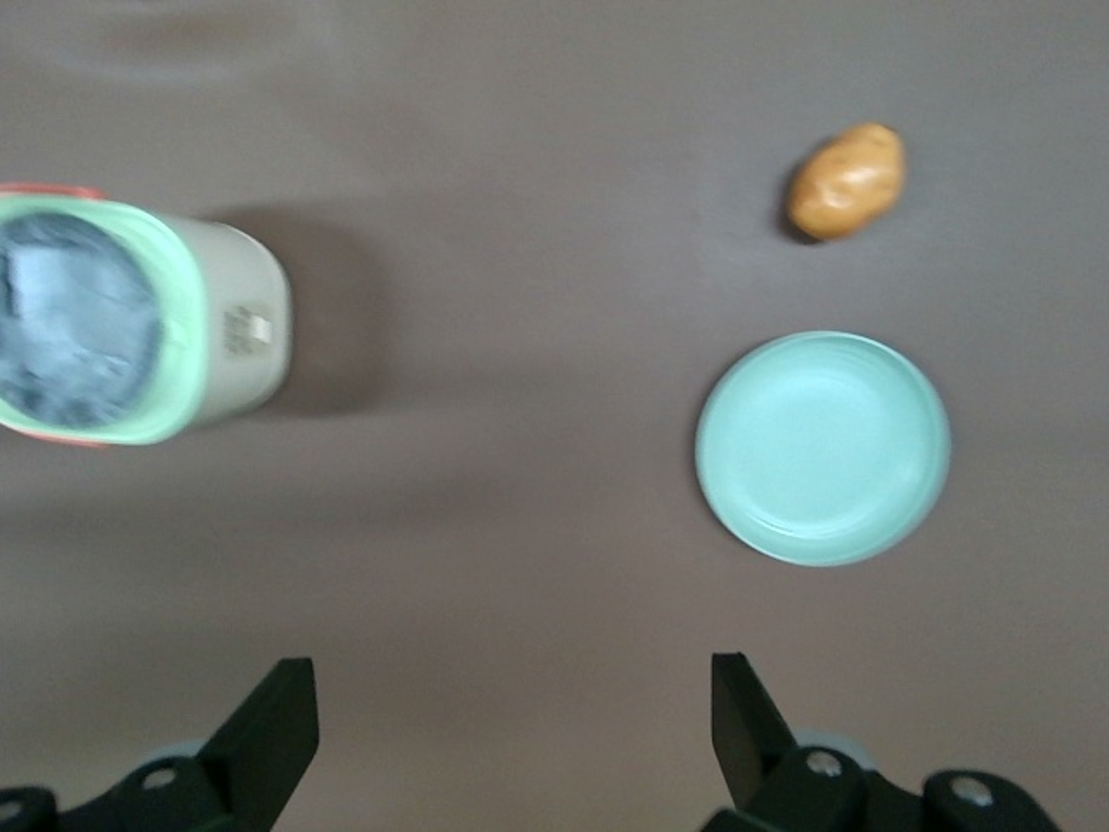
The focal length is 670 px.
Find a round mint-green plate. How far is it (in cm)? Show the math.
Position in the image: (822, 434)
Edges: (697, 448), (948, 448)
Size in the image = 948 - 697 = 251 px
True size ≈ 20.6 cm
Distance from the camera = focal length × true size / size in the image = 670 × 20.6 / 251 = 55.0 cm
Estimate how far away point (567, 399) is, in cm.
59.1
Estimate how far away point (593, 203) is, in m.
0.559
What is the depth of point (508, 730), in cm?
65.2
